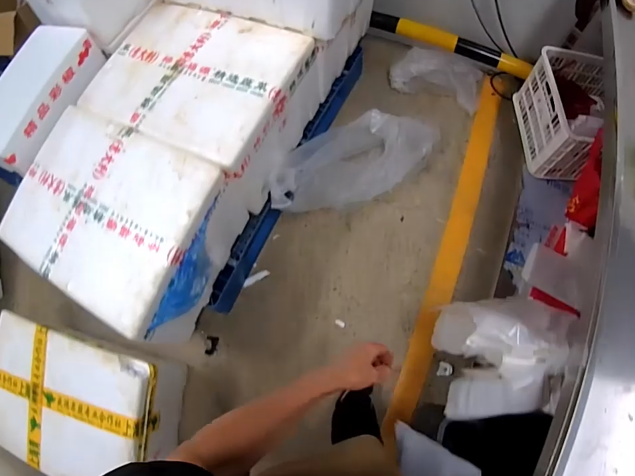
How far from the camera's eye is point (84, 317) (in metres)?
1.262

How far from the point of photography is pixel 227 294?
49.57 inches

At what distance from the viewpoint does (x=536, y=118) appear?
1.164 meters

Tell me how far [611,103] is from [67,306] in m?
1.700

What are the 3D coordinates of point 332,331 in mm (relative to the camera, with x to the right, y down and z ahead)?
(45, 306, 1324)

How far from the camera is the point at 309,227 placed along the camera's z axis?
1.454 m

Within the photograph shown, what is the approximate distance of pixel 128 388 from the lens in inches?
37.76

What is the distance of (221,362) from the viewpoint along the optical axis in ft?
4.277

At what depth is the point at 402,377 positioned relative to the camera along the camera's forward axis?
1.266m

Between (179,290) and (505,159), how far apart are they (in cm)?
123.8

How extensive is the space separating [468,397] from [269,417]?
488 mm

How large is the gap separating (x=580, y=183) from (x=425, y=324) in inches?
27.02

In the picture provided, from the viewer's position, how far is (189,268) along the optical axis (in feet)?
3.072

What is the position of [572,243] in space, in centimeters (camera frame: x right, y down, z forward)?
(81.3, 1.9, 113.8)

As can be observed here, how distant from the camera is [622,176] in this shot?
0.563 meters

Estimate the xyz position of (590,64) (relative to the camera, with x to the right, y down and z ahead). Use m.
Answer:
(0.942, -0.615, 1.114)

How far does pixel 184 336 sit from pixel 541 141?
4.152 ft

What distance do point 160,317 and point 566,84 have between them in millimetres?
1440

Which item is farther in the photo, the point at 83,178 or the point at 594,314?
the point at 83,178
